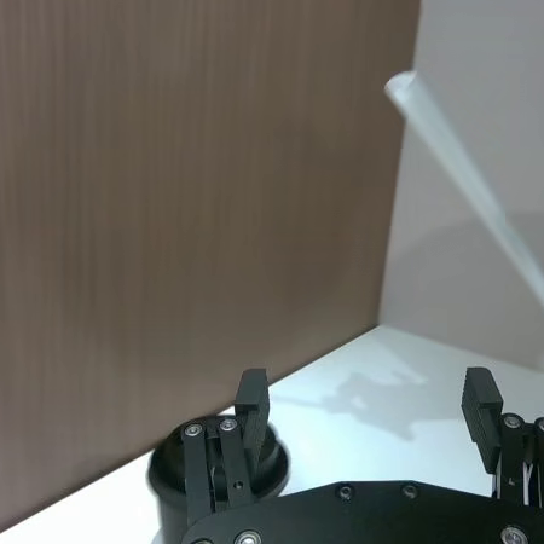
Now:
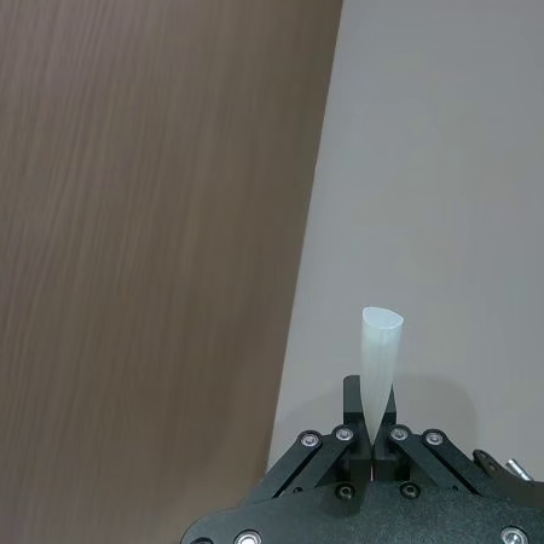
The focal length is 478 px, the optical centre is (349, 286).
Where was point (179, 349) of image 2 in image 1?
[300, 184]
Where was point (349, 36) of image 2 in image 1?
out of view
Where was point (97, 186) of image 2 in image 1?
[213, 15]
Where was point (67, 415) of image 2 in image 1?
[214, 239]
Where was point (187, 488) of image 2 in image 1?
[314, 311]
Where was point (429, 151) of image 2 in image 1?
out of view
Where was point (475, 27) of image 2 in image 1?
out of view
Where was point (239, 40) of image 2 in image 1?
out of view
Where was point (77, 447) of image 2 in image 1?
[225, 268]
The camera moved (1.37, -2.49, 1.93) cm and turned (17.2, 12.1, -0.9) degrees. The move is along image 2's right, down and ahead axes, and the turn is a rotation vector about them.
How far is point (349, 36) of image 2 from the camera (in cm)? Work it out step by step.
In image 1: out of view, so can't triangulate
Depth by eye ≈ 80.2 cm
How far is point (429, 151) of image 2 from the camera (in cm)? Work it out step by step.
In image 1: out of view, so can't triangulate
Depth by eye ≈ 75.6 cm
